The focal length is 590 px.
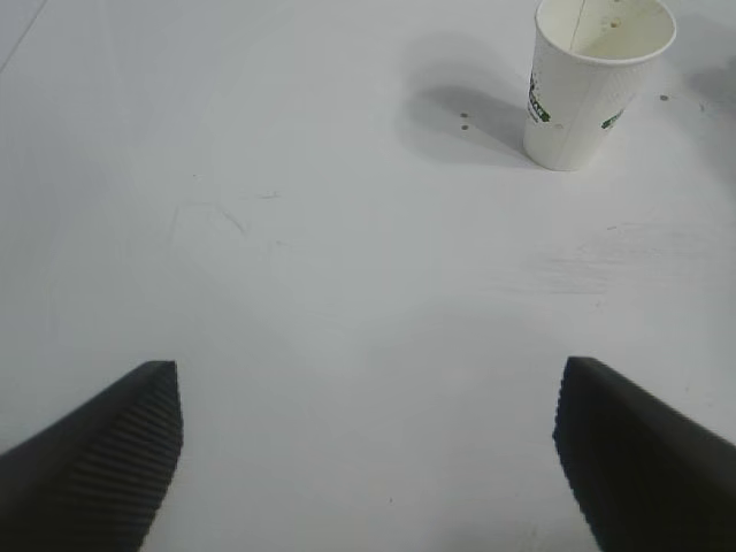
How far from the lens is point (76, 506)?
3.22 inches

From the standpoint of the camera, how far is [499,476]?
332 millimetres

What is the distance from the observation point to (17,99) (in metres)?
0.53

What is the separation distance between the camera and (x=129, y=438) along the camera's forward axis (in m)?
0.10

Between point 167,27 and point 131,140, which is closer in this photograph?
point 131,140

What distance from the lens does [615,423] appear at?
0.10m

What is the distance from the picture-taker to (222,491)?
0.33m

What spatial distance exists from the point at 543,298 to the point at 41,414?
12.65 inches

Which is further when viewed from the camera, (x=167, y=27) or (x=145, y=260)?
(x=167, y=27)

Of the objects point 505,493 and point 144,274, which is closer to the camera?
point 505,493

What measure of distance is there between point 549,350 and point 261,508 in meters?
0.19

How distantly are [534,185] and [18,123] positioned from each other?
1.417 ft

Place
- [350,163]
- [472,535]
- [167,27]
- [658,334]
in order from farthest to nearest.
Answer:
[167,27] → [350,163] → [658,334] → [472,535]

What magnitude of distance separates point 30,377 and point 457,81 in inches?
15.63

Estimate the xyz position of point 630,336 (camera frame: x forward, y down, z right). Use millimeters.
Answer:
(375, 48, 161)

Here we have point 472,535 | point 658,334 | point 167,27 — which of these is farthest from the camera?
point 167,27

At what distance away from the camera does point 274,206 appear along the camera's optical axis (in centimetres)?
44.9

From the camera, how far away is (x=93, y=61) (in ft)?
1.82

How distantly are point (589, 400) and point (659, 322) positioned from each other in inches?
12.03

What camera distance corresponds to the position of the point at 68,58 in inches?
21.98

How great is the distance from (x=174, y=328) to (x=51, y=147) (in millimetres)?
217

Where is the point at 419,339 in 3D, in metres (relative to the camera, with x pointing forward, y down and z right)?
(0.380, 0.051, 0.028)

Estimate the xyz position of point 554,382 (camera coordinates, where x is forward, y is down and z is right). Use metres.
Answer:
(0.360, 0.074, 0.109)
